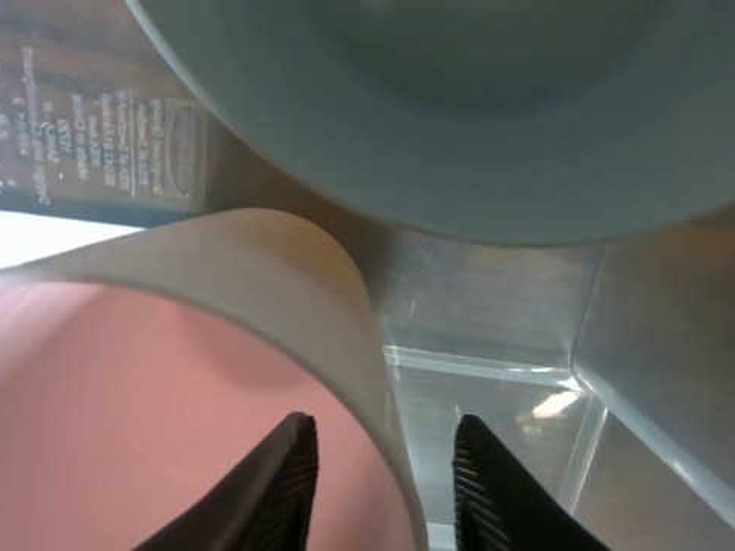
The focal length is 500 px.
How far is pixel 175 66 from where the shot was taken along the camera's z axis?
6.4cm

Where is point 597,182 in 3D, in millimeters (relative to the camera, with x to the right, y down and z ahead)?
(38, -15, 80)

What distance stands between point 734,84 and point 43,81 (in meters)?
0.152

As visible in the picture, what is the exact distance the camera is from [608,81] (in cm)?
11.1

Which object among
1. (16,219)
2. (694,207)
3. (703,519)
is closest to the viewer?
(694,207)

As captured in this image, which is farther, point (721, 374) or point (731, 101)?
point (721, 374)

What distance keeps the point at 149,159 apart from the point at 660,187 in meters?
0.120

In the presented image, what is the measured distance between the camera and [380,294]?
0.479 ft

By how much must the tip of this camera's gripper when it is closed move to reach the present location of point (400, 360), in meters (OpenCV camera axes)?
(0.008, -0.008, 0.058)

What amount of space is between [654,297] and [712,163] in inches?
3.35

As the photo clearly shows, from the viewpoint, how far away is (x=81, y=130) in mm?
131

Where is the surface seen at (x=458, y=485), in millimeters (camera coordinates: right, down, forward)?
(17, 39, 93)

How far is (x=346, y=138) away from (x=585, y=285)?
0.094 meters

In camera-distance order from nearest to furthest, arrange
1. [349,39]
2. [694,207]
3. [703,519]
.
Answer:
1. [694,207]
2. [349,39]
3. [703,519]

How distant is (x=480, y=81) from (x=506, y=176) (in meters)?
0.046

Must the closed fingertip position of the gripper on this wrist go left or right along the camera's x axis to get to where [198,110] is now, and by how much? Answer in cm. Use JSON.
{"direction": "left", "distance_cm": 4.6}

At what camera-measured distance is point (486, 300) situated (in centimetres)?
14.7

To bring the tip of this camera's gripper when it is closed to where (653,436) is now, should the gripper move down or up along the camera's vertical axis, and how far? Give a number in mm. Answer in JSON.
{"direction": "down", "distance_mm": 20}

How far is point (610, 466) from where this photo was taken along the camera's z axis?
0.167 metres

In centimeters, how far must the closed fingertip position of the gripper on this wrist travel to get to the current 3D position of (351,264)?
5.8

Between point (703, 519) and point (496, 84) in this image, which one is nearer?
point (496, 84)

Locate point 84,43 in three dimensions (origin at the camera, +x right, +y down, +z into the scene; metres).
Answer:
(-0.070, -0.058, 0.124)

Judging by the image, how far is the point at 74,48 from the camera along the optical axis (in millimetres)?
125

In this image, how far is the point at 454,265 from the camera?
143 mm

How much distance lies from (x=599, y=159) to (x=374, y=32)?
64 millimetres

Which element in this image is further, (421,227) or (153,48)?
(153,48)

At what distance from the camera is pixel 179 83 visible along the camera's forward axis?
0.417 ft
